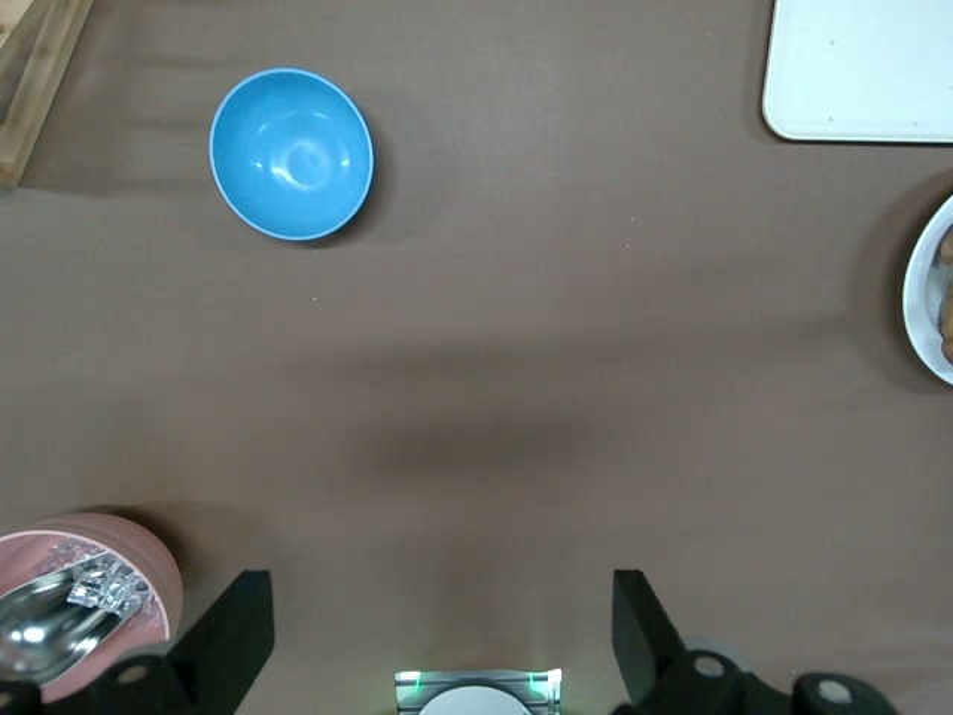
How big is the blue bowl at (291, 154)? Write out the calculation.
Physical span ~ 13.5 cm
Opposite edges: (234, 212), (349, 97)
Apparent span = sqrt((349 - 234)**2 + (212 - 97)**2) = 163 px
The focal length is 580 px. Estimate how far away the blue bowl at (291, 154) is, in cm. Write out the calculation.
Depth = focal length * physical span / apparent span = 580 * 13.5 / 163 = 48.0 cm
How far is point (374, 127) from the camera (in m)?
0.513
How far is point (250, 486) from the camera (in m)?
0.599
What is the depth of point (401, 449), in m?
0.591
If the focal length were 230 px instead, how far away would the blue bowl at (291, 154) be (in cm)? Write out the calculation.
Depth = focal length * physical span / apparent span = 230 * 13.5 / 163 = 19.0 cm
